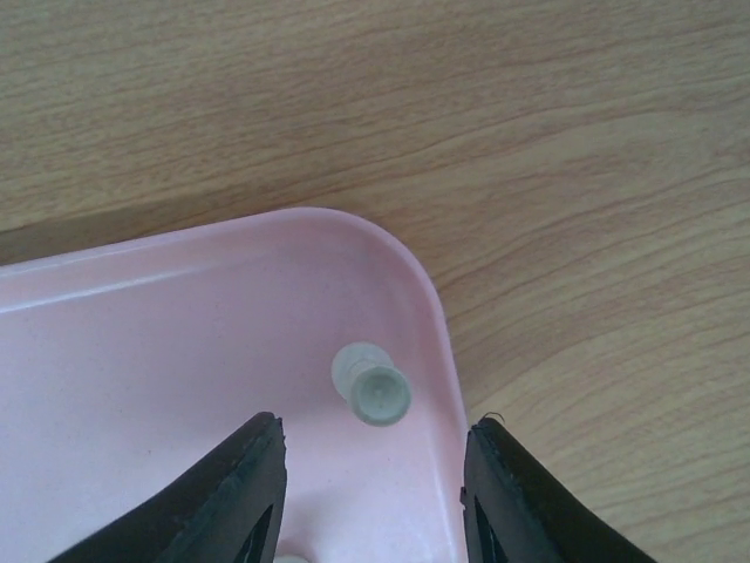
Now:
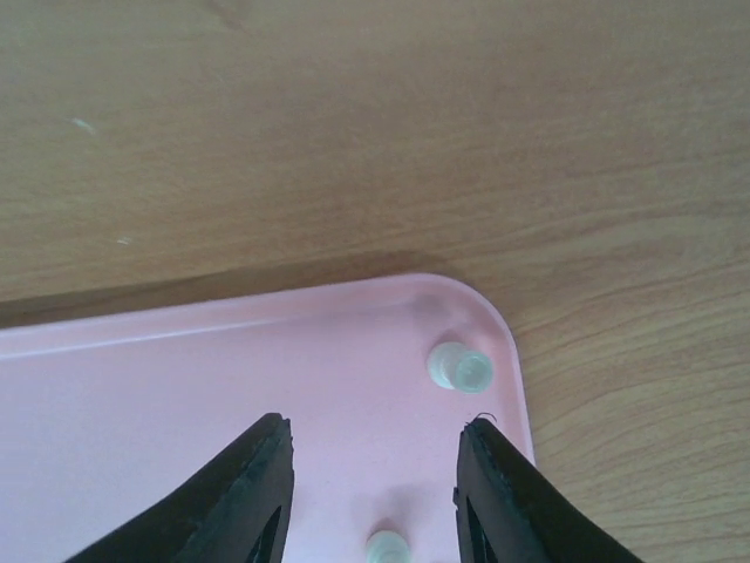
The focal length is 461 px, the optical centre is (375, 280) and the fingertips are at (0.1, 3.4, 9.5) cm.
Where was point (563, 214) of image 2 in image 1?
[497, 118]
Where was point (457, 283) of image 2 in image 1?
[360, 220]
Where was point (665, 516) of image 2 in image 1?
[635, 491]
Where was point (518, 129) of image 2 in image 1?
[432, 4]
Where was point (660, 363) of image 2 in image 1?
[626, 304]
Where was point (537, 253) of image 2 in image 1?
[465, 174]
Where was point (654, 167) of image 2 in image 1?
[612, 50]
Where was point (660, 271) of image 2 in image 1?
[623, 188]
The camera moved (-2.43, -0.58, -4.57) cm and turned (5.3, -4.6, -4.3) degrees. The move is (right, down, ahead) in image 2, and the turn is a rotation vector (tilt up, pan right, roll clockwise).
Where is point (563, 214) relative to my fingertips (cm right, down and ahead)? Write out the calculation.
Match in image 1: (497, 118)
Lens distortion: small
Corrected for the turn = (497, 118) rotated by (-5.3, 4.6, 4.3) degrees = (544, 172)
Parallax in y = 172 − 214 = -42 px
Pixels from centre = 172 − 280 = -108 px
Depth = (focal length × move down − pixels from centre × move ahead) / parallax = (461 × (-0.58) − (-108) × (-4.57)) / (-42) = (-267.38 − 493.56) / (-42) = -760.94 / (-42) = 18.1 cm
Right of the camera = (x − centre x) × depth / focal length = (563 − 375) × 18.1 / 461 = 7.4 cm
Down from the camera = (y − centre y) × depth / focal length = (214 − 280) × 18.1 / 461 = -2.6 cm
From the fingertips = (right, down, depth) − fingertips = (7.4, -2.6, 18.1) − (0.1, 3.4, 9.5) = (7.3, -6.0, 8.6) cm
Would the fingertips close on that exact spot? no
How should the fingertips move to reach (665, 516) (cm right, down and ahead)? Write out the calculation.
Match in image 1: (635, 491)
Lens distortion: small
Corrected for the turn = (635, 491) rotated by (-5.3, 4.6, 4.3) degrees = (681, 581)
Parallax in y = 581 − 516 = 65 px
Pixels from centre = 581 − 280 = 301 px
Depth = (focal length × move down − pixels from centre × move ahead) / parallax = (461 × (-0.58) − 301 × (-4.57)) / 65 = (-267.38 − (-1375.57)) / 65 = 1108.19 / 65 = 17.0 cm
Right of the camera ≈ 10.8 cm
Down from the camera ≈ 8.8 cm
From the fingertips = (right, down, depth) − fingertips = (10.8, 8.8, 17.0) − (0.1, 3.4, 9.5) = (10.7, 5.4, 7.5) cm
Would the fingertips close on that exact spot? no
